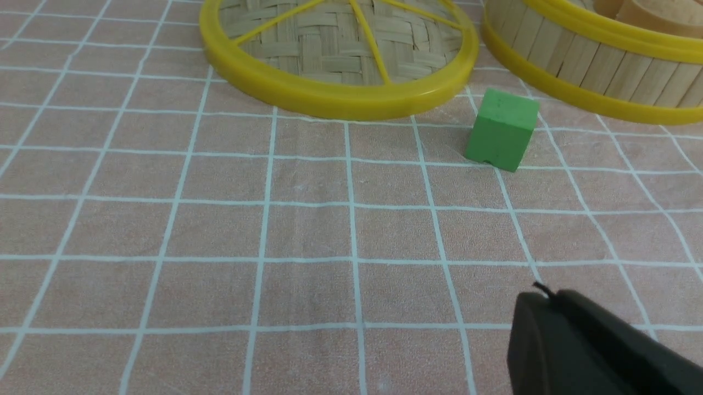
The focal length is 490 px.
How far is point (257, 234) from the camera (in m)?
0.262
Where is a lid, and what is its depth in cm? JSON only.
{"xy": [334, 93], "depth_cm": 33.2}
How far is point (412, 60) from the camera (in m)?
0.363
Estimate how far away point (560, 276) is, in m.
0.265
